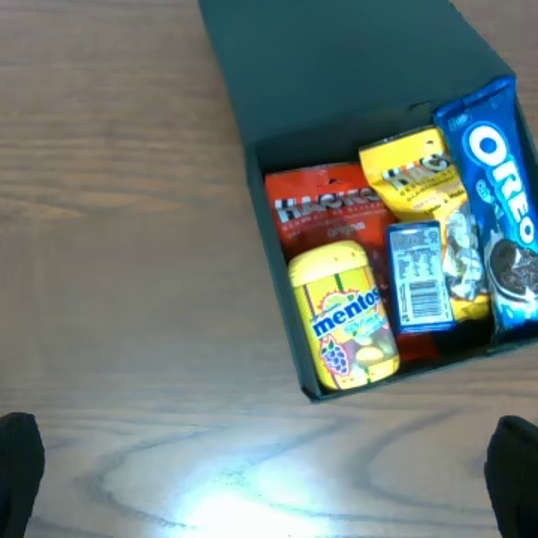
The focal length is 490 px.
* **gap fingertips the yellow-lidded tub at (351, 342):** 0.219m
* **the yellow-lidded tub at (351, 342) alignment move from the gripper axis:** 0.058m to the right and 0.104m down
